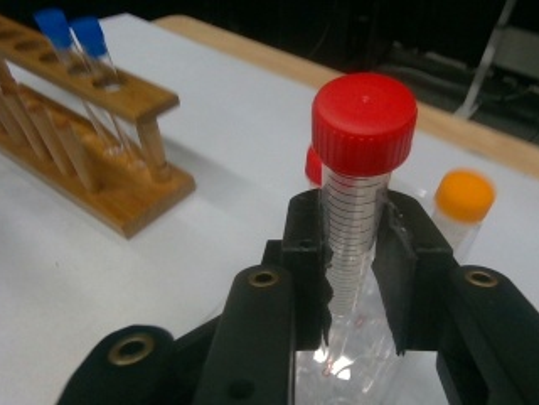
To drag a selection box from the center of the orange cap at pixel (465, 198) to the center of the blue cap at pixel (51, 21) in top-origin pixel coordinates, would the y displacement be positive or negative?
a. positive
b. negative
b
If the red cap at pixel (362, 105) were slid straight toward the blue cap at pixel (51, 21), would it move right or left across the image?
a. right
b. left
b
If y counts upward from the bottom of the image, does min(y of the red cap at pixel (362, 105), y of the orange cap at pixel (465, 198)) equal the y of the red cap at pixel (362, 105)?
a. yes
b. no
b
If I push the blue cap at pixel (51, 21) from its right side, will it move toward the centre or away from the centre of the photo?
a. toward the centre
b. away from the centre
b
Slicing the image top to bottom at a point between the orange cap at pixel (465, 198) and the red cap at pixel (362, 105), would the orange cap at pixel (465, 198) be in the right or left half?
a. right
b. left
a
